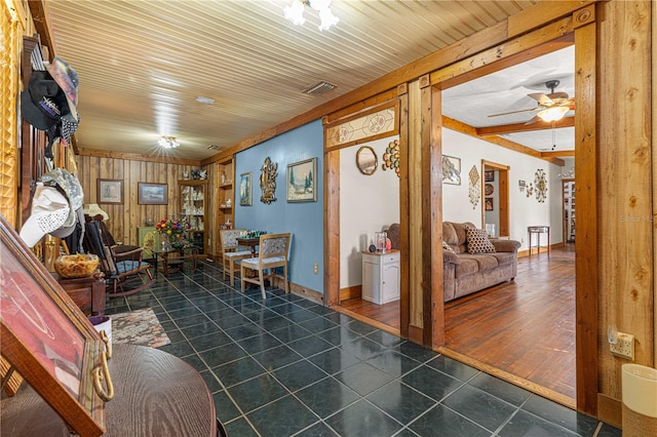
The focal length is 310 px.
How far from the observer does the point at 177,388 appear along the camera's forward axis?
2.49 feet

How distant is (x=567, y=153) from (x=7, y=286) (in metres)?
9.93

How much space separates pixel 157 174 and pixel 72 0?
5852mm

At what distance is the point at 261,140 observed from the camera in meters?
5.20

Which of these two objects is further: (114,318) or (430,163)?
(114,318)

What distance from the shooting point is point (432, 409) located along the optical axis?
1837 millimetres

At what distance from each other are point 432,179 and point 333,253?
5.45 feet

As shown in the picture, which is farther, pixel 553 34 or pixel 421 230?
pixel 421 230

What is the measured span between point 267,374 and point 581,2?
3.10m

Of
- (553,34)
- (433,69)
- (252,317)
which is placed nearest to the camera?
(553,34)

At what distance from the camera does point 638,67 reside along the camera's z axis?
165 cm

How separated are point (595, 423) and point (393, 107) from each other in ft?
8.76

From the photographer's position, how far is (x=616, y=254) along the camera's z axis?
172cm

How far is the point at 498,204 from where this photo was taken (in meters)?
7.38

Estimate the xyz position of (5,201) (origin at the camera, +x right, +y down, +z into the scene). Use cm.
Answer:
(-131, -7, 125)

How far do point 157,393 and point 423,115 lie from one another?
2.65 m

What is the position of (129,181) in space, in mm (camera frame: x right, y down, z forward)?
(-4441, -838, 6898)

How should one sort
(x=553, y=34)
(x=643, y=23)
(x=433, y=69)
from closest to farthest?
(x=643, y=23) → (x=553, y=34) → (x=433, y=69)

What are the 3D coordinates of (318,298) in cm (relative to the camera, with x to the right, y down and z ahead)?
(-13, 103, 398)

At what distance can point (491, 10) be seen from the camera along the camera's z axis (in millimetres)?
2076

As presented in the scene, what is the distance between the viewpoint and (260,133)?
5238mm

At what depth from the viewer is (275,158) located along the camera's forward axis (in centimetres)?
490

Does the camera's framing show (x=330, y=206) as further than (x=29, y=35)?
Yes
